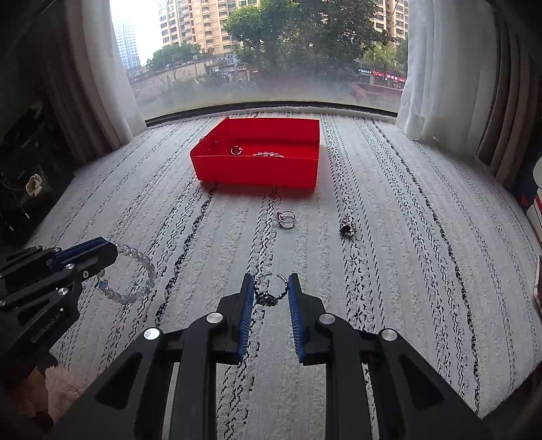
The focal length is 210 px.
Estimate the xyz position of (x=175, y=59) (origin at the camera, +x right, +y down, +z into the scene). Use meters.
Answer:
(-0.323, -0.574, 0.494)

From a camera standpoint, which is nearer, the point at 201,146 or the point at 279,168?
the point at 279,168

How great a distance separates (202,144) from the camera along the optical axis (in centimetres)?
33.4

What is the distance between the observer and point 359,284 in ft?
0.661

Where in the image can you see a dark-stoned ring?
(347,227)

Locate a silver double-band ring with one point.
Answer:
[286, 219]

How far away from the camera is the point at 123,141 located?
576 mm

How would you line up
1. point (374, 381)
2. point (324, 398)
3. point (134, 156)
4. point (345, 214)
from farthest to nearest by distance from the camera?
point (134, 156) > point (345, 214) > point (324, 398) > point (374, 381)

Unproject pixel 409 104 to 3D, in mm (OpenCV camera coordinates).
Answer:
(389, -338, 411)

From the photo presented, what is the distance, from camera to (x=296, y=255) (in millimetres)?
234

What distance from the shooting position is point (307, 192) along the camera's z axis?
30.8 cm

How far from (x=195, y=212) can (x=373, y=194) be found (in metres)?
0.274

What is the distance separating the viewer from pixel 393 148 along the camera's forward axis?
40.8 centimetres

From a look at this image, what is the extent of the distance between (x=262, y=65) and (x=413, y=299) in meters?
0.694

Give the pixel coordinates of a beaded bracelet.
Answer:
(136, 274)

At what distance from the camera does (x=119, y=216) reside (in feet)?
1.012

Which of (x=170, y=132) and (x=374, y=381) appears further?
(x=170, y=132)

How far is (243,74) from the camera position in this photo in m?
0.539

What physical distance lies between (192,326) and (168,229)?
236 millimetres

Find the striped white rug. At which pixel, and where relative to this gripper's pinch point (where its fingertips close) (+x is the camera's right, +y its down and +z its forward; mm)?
(407, 271), offset (161, 17, 74)

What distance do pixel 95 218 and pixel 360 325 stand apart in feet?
1.550
